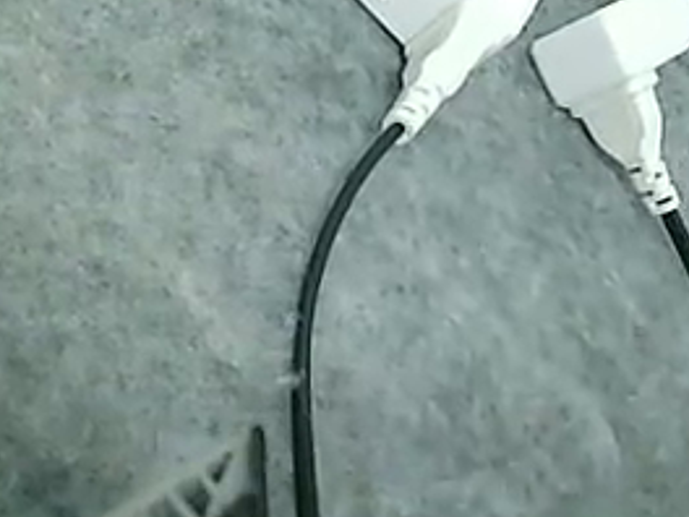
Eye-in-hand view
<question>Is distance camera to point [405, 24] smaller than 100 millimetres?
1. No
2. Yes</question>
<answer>1</answer>
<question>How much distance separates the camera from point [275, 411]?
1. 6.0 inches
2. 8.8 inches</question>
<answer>2</answer>
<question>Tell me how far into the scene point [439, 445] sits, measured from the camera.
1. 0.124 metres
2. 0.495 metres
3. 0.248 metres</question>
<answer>3</answer>
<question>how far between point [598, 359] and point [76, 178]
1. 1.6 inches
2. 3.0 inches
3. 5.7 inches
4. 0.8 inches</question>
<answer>3</answer>
